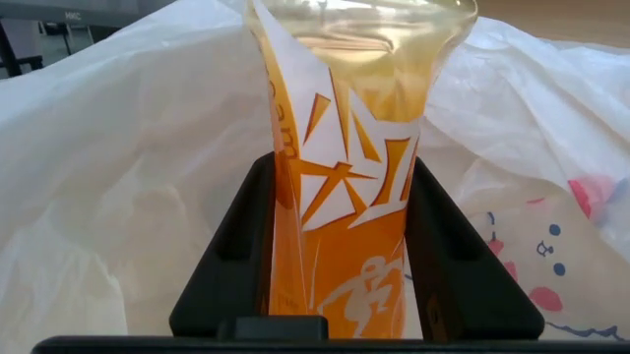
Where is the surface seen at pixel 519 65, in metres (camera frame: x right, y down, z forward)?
(0.115, -0.064, 0.172)

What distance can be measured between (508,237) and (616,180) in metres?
0.064

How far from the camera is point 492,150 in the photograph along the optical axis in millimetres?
188

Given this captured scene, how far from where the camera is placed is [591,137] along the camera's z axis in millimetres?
166

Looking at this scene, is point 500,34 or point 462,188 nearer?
point 500,34

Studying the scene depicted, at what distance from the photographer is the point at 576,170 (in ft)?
0.574

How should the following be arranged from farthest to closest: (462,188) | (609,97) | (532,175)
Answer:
(462,188)
(532,175)
(609,97)

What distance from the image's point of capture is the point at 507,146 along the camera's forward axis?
0.184 meters

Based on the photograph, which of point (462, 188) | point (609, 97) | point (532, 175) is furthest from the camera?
point (462, 188)

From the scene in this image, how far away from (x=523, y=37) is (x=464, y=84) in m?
0.037

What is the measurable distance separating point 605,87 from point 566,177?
0.050 m

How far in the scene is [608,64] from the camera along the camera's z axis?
0.158 meters

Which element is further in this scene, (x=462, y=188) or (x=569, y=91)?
(x=462, y=188)

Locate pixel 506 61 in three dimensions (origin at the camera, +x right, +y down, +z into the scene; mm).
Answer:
(108, -66, 174)

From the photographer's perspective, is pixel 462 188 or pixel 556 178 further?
pixel 462 188

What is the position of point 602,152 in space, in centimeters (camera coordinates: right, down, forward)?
(15.4, -1.5, 16.5)

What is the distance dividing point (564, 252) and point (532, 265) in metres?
0.020

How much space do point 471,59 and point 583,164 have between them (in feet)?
0.274

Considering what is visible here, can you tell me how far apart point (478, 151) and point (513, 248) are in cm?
6.9

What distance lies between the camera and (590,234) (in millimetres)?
179

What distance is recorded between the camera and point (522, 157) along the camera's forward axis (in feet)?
0.604

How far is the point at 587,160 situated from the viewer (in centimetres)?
17.0

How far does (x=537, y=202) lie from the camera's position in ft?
0.655
